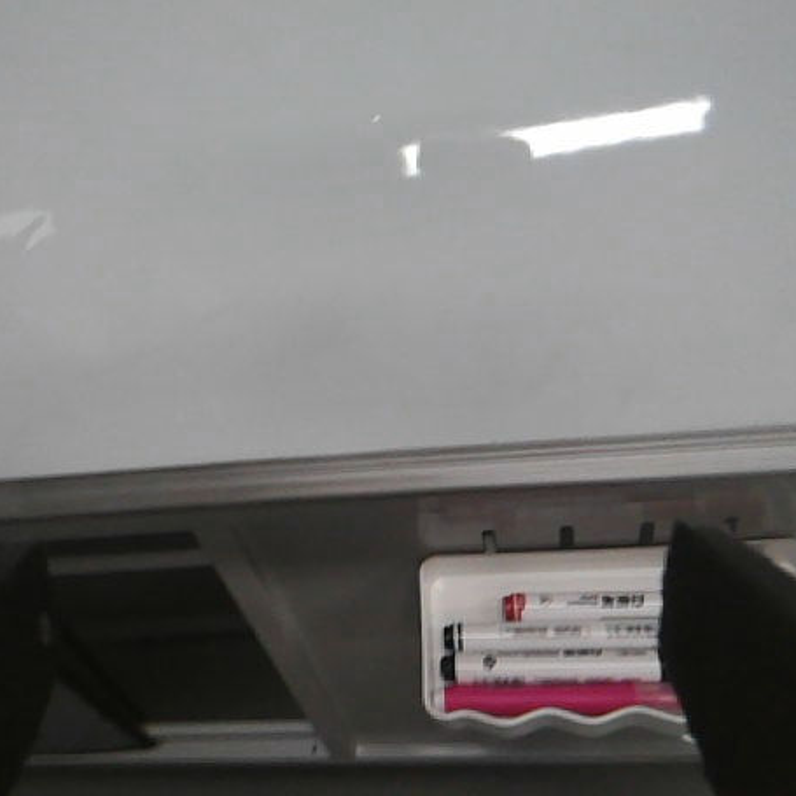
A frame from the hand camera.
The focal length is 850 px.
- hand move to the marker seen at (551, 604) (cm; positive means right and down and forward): (10, 20, 27)
